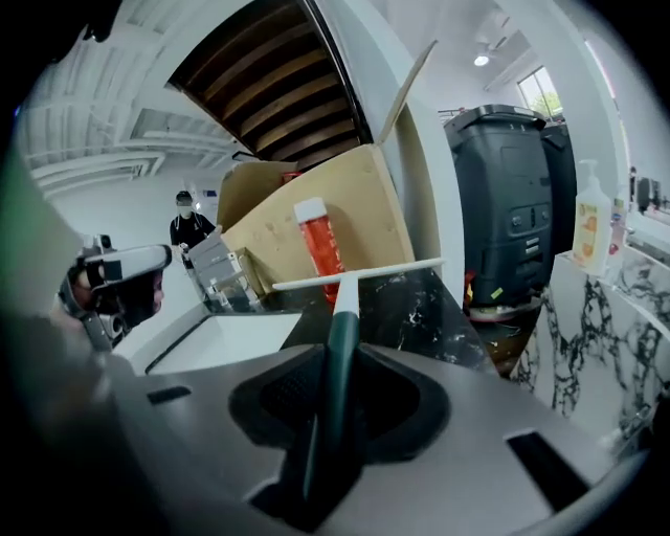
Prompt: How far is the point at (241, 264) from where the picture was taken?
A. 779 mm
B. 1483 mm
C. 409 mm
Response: C.

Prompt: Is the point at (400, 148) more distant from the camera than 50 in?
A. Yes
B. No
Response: B.

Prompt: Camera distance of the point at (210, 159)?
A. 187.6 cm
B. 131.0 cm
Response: A.

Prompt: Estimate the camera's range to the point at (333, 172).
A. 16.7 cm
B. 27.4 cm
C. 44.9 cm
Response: B.

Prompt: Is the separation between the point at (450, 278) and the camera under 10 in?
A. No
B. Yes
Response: A.

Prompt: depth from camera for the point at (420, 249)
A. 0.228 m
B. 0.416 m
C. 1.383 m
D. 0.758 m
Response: D.

